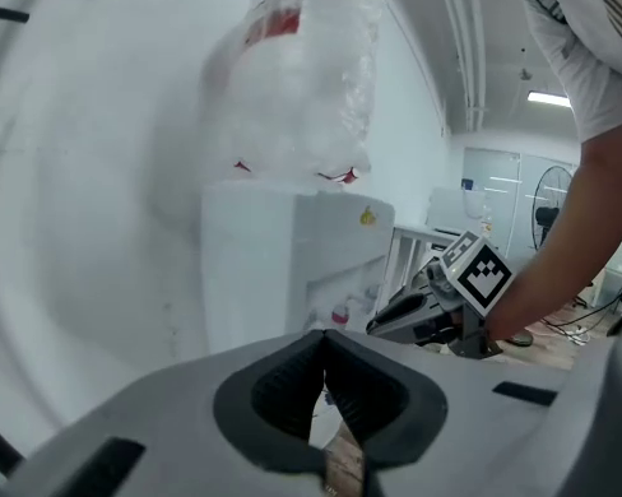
Q1. what is distance of the plastic bag at (x=295, y=79) to the camera
(Unit: meters) Tell me briefly.
A1. 0.219 meters.

Q2. Depth estimate for the surface at (x=400, y=301), please. (Unit: meters) Tell me briefly.
A2. Somewhere near 0.262 meters.

Q3. Taking the surface at (x=354, y=148) as the reference, how far behind it is the surface at (x=371, y=170) in depth (meters)? Answer in a sentence.
A3. That's about 0.611 meters.

Q4. For this image, is the surface at (x=459, y=264) less than 0.1 meters away from the camera?
A4. no

